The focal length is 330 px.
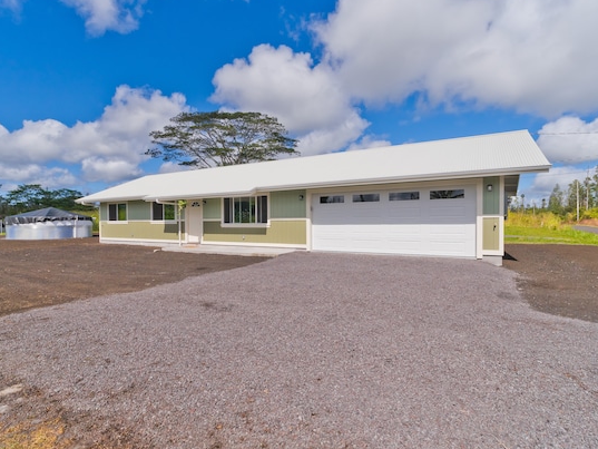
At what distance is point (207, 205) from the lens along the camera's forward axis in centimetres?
1391

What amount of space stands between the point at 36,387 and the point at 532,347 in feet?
14.6

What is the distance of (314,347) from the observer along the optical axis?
10.8ft

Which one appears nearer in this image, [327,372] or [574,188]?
[327,372]

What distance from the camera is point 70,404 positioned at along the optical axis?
2370mm

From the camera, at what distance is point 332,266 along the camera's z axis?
824cm

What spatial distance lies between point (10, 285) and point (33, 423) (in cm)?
612

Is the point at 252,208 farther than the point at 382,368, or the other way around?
the point at 252,208

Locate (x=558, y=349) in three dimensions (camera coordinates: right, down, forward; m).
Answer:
(2.50, 1.20, 3.22)

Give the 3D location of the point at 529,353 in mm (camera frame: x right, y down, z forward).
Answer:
(2157, 1208, 3127)

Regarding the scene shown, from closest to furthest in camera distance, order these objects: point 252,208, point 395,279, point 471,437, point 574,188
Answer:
point 471,437 → point 395,279 → point 252,208 → point 574,188

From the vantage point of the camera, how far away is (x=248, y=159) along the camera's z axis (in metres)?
28.9

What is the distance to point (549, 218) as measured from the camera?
75.2ft

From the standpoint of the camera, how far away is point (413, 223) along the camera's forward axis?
994cm

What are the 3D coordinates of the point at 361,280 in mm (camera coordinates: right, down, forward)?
(1239, 1105, 6609)

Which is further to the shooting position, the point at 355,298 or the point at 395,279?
the point at 395,279

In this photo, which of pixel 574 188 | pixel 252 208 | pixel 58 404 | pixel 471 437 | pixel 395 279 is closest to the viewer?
pixel 471 437

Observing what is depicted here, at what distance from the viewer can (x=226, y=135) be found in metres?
28.2

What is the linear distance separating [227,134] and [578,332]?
27.5 m

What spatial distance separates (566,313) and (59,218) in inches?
1058

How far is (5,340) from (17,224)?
78.9ft

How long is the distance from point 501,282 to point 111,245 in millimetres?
15880

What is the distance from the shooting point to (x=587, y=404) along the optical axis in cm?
231
